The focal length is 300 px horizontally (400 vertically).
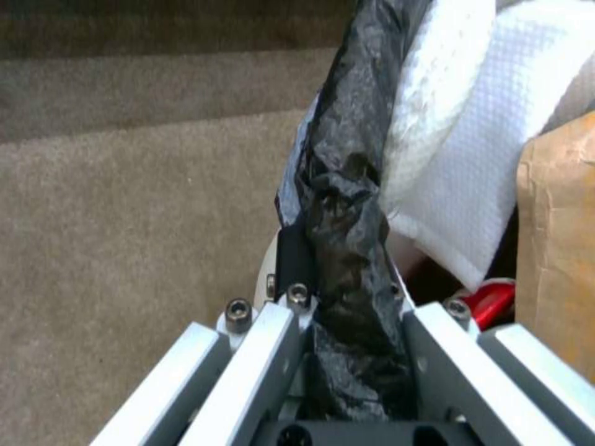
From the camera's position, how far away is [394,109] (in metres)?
0.123

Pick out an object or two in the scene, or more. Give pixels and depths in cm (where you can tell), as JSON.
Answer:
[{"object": "black bag", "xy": [346, 204], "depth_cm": 10.4}, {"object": "brown paper bag", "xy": [558, 249]}]

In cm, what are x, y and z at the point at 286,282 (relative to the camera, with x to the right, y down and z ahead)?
(-0.4, 1.6, 10.6)

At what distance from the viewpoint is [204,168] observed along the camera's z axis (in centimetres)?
48.1

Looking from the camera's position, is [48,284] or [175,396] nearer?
[175,396]

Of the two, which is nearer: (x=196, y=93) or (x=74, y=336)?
(x=74, y=336)

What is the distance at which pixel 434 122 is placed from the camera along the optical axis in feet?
0.408

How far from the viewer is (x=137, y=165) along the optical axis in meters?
0.453

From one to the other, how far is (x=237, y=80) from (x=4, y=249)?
389 mm

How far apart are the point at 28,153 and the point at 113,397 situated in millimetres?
288

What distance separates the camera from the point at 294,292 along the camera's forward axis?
101 mm

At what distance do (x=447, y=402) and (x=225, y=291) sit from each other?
0.373 m

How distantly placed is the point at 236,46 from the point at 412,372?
0.601 m

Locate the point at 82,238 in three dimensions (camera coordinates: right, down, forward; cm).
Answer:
(-28.5, 1.6, 39.7)

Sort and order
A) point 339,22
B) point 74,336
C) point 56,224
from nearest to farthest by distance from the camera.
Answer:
point 74,336 → point 56,224 → point 339,22

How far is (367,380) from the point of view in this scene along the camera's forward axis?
90 mm

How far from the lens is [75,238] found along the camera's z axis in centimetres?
39.5

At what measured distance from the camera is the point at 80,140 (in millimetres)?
446
